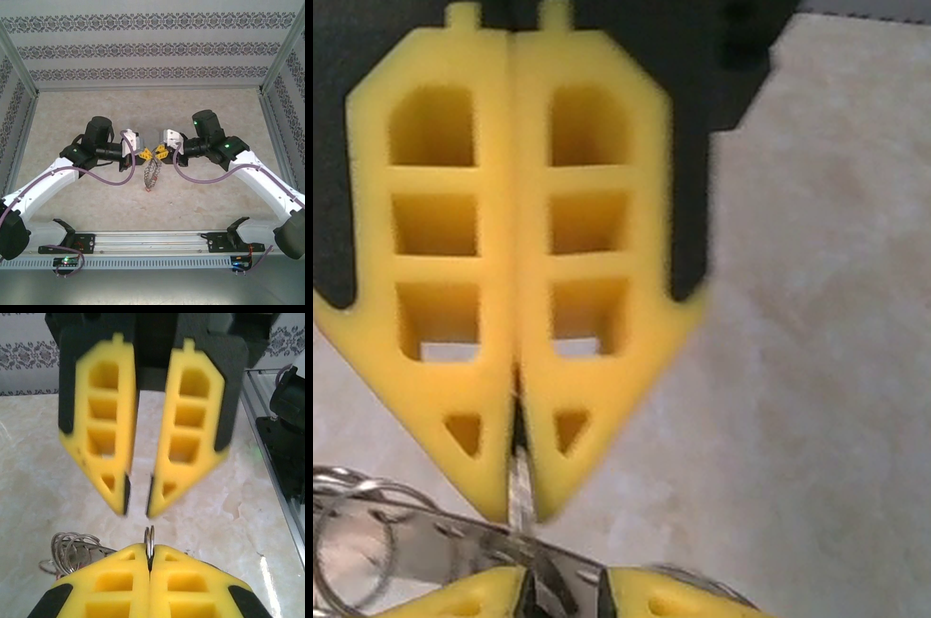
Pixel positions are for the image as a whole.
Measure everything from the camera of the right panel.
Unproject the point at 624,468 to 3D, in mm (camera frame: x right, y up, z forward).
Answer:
(1, -81, 376)

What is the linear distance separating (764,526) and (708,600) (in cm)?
30.8

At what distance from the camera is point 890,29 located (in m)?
0.69

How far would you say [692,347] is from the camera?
43.1cm

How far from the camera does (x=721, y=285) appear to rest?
0.46 m

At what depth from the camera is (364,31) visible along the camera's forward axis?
0.284 feet

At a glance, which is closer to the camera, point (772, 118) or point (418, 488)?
point (418, 488)

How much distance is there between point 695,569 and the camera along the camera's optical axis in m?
0.35

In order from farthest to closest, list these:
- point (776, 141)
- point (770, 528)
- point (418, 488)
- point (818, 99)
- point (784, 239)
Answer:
point (818, 99), point (776, 141), point (784, 239), point (770, 528), point (418, 488)

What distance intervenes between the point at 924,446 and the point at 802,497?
0.276ft

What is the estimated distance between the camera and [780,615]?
1.138 feet

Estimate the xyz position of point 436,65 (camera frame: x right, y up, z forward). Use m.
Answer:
(-0.022, 0.029, 0.088)

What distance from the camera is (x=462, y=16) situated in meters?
0.09

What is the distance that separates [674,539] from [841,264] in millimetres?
227

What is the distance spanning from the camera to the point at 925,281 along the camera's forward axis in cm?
50.1

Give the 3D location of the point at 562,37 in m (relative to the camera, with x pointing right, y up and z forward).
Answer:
(-0.007, 0.033, 0.090)

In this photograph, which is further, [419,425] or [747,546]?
[747,546]

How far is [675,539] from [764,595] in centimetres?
4.8

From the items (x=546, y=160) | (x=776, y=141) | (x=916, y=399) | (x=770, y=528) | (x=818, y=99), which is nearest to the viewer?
(x=546, y=160)

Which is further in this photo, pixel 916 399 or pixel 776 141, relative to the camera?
pixel 776 141

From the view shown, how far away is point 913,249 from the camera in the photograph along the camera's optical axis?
518 millimetres

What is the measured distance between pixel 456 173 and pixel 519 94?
0.48 inches
